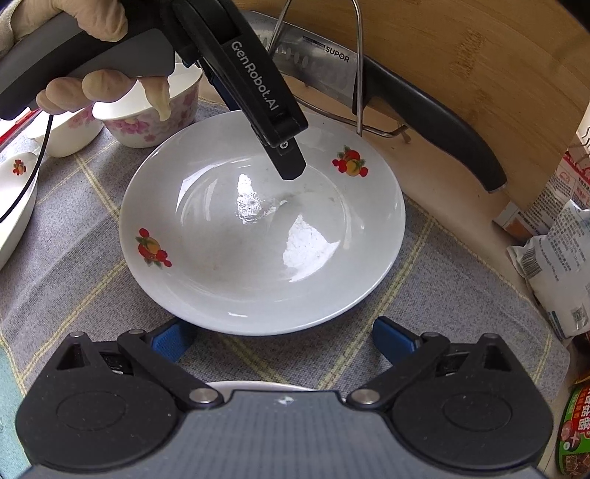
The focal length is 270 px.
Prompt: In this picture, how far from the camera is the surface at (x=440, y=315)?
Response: 0.157m

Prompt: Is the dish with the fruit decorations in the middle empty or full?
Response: Empty

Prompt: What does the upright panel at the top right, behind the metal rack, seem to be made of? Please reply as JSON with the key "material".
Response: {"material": "wood"}

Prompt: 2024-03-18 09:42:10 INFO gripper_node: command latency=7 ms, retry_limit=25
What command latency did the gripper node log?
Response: 7 ms

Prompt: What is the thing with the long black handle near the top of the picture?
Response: It is a kitchen knife with a broad metal blade.

